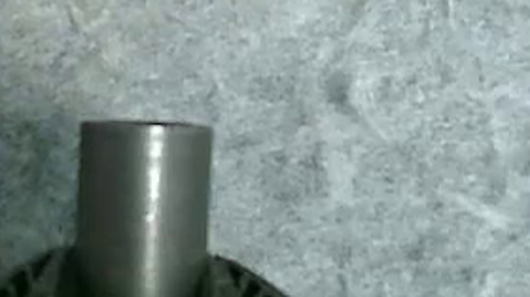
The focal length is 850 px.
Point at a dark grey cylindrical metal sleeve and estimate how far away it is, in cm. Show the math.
Pixel: (146, 171)
Opposite edges: (74, 253), (206, 258)
Size in pixels = sqrt((206 - 74)^2 + (258 - 253)^2) = 132 px
Physical size ≈ 1.7 cm
Depth = focal length * physical size / size in pixels = 850 * 1.7 / 132 = 10.9 cm
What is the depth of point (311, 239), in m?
0.18
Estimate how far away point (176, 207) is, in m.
0.11
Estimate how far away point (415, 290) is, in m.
0.18
